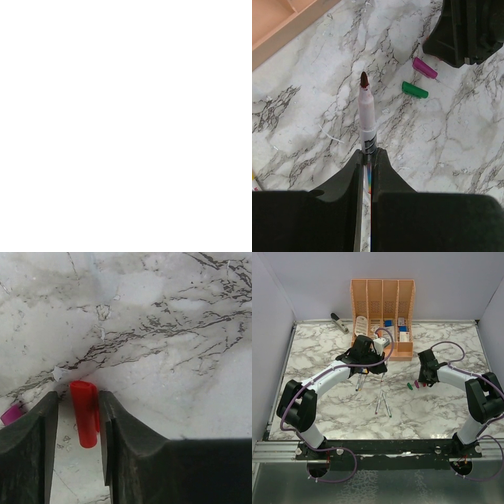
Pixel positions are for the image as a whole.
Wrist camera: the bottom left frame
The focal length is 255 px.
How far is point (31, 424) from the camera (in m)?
0.093
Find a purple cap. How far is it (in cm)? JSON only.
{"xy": [12, 415], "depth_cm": 14.9}
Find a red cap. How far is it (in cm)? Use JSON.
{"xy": [84, 412], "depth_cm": 14.8}
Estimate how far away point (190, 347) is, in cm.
14.2
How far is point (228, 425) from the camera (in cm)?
15.8
